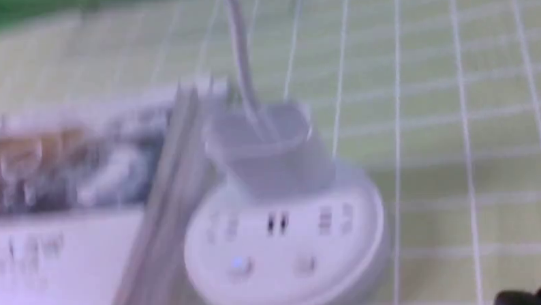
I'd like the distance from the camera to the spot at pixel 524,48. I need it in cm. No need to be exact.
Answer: approx. 46 centimetres
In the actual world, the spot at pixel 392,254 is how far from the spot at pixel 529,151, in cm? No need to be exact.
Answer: approx. 11 centimetres
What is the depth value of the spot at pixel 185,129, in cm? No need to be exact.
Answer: approx. 50 centimetres
